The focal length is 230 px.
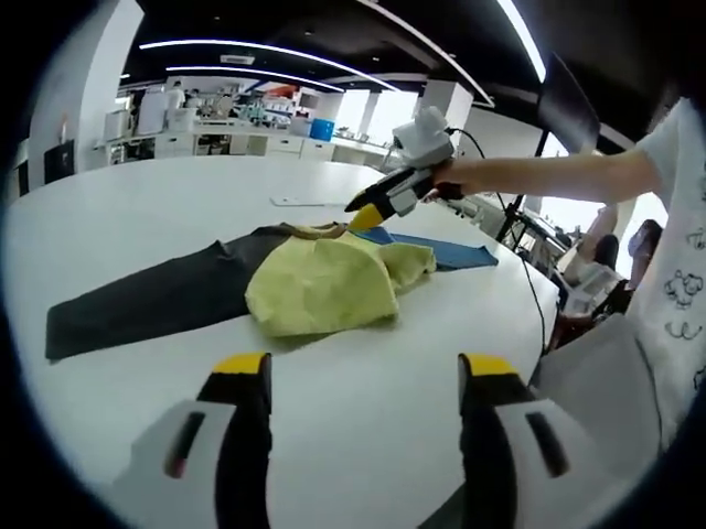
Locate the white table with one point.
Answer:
(132, 211)

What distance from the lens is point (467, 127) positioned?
4510 mm

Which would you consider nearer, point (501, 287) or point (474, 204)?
point (501, 287)

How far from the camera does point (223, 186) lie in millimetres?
512

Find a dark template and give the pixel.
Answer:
(143, 302)

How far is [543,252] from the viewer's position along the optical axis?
1.814 metres

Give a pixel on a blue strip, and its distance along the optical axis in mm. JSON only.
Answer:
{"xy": [446, 254], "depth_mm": 524}

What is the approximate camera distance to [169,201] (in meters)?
0.376

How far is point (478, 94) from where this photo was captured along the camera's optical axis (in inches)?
143.83

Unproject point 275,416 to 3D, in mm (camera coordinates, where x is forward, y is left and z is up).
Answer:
(148, 72, -130)

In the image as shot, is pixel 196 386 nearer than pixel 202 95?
Yes

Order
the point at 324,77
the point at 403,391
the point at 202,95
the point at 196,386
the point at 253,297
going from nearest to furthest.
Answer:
the point at 196,386 < the point at 403,391 < the point at 253,297 < the point at 202,95 < the point at 324,77

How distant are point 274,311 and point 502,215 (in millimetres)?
2355

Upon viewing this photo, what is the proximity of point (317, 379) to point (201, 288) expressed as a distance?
6.92 inches

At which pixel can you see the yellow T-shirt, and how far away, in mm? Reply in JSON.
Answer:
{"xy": [325, 284], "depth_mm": 299}

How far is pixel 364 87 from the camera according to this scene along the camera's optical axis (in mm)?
5698

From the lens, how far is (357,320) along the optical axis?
268mm

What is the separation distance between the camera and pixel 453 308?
351 mm

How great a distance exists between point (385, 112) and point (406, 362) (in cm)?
659.2

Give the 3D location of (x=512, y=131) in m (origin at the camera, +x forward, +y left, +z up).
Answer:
(3.773, -3.284, 2.776)

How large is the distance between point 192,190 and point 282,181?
11.15 inches
